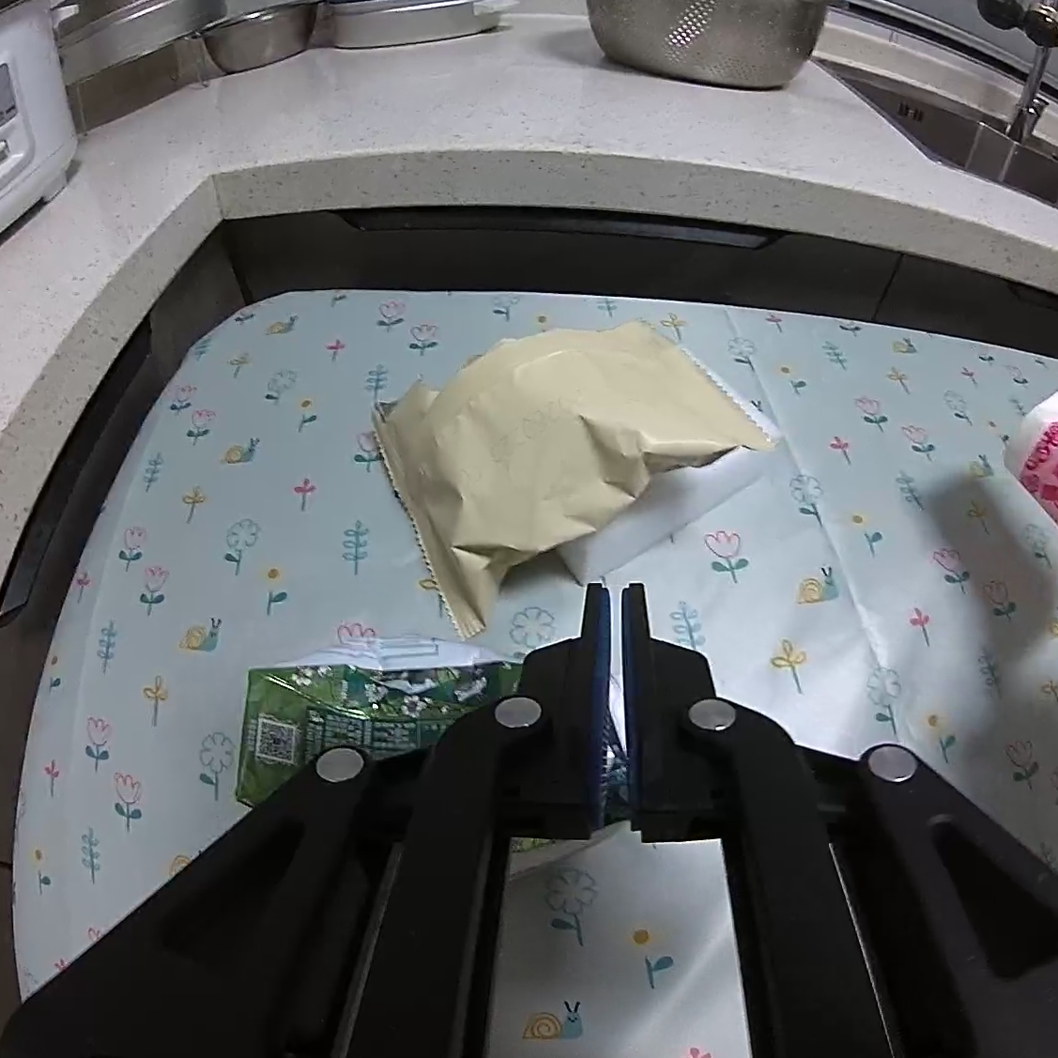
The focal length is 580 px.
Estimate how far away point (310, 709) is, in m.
0.144
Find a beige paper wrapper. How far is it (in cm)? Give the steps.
Position in the image: (514, 460)
Edges: (494, 346), (606, 522)
Size in the image = √((606 − 494)² + (522 − 346)²) = 209 px
Physical size ≈ 6.4 cm
Distance from the camera = focal length × physical size / size in the image = 580 × 6.4 / 209 = 17.8 cm
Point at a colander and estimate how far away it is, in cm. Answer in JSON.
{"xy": [686, 19], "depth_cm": 39.2}
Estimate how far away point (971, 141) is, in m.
0.707
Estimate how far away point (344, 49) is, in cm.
52.0
